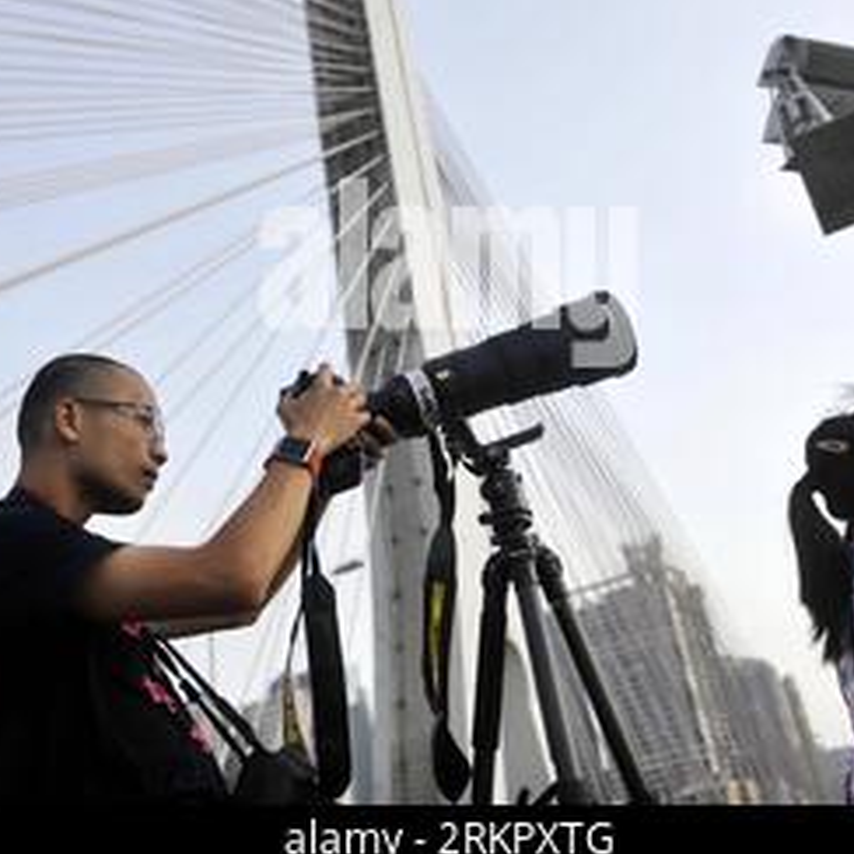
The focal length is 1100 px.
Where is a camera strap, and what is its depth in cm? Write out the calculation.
Location: (442, 628)
Edges: (432, 432), (449, 799)
Span in the image = sqrt((449 - 432)^2 + (799 - 432)^2) = 367 px
Physical span: about 56.4 cm
Depth = focal length * physical span / span in the image = 1100 * 56.4 / 367 = 169.0 cm
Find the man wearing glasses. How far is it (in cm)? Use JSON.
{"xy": [103, 589], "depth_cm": 129.3}
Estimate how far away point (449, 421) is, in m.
1.813
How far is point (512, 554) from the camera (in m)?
1.802
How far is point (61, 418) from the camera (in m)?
1.582
